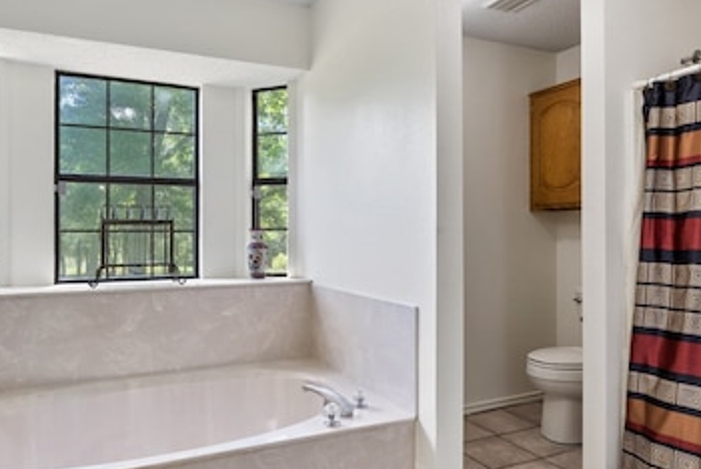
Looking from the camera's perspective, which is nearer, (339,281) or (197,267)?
(339,281)

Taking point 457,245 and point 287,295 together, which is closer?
point 457,245

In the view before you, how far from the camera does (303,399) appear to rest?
2516 millimetres

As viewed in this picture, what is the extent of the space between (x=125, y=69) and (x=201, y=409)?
1864 mm

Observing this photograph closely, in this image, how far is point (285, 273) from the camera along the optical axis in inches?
126

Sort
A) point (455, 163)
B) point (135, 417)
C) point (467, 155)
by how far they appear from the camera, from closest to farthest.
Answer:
point (455, 163), point (135, 417), point (467, 155)

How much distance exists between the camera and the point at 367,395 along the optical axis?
7.35 ft

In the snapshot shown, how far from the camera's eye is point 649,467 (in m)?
2.14

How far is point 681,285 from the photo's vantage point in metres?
2.12

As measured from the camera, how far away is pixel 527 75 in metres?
3.62

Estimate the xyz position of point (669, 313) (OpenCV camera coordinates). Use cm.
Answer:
(129, 32, 213)

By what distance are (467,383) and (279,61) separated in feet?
7.65

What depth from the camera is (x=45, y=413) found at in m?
2.27

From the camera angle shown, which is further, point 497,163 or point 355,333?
point 497,163

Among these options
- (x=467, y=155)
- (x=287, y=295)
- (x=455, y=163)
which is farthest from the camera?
(x=467, y=155)

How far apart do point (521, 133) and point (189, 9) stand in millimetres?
2268

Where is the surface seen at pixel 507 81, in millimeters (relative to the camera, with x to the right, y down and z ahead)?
(1062, -1043, 3551)

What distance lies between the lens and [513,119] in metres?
3.57

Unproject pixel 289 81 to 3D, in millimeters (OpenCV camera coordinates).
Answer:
(-373, -924, 3123)

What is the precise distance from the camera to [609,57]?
7.40 ft

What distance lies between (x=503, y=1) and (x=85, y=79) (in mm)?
2364

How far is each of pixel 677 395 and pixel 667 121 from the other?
3.63ft

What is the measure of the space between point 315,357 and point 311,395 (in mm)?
407
